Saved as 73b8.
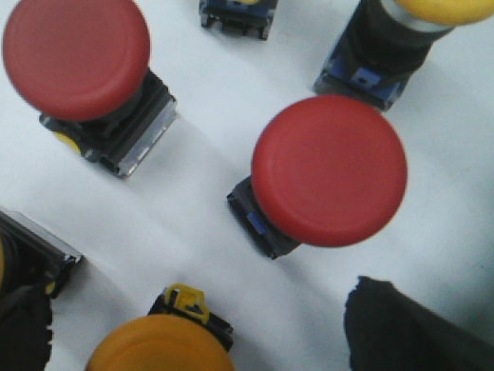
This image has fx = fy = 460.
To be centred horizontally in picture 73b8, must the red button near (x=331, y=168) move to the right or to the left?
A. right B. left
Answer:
B
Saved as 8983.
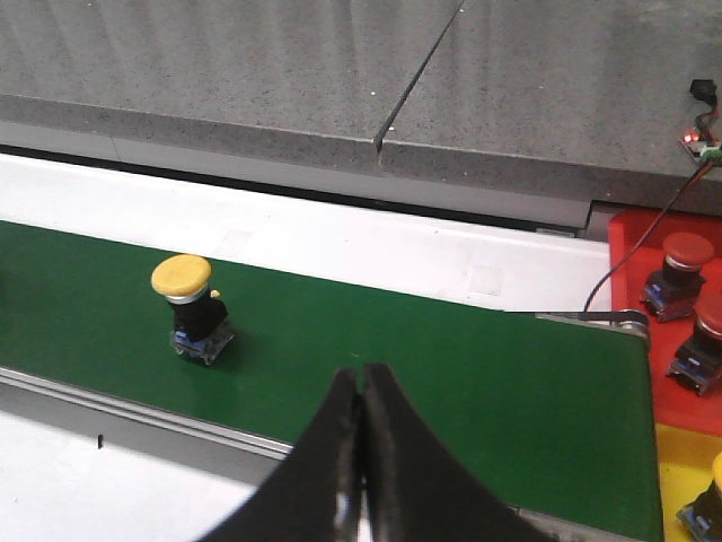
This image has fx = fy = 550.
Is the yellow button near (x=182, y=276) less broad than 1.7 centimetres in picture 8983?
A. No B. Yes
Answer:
A
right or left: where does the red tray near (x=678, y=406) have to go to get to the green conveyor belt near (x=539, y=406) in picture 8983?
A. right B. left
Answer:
B
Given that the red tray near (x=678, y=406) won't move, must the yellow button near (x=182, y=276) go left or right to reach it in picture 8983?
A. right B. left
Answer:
A
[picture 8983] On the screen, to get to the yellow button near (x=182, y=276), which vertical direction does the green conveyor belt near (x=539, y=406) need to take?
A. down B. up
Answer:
B
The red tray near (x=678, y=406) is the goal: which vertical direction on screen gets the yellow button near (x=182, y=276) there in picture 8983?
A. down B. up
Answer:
A
